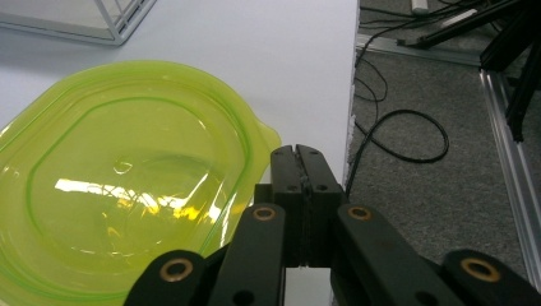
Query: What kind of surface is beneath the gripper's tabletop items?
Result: The items rest on a plain white tabletop.
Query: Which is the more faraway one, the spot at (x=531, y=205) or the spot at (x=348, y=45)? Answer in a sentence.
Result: The spot at (x=531, y=205) is further away.
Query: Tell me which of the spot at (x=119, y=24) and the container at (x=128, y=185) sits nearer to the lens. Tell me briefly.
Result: Closer: the container
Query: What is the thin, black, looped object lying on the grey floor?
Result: A black cable
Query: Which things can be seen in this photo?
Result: A translucent yellow-green plastic lid or container, part of a white-framed object, a black gripper, a white table, black cables and a grey floor are in view.
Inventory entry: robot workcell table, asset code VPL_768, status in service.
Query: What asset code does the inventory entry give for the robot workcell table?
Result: The asset code given is VPL_768.
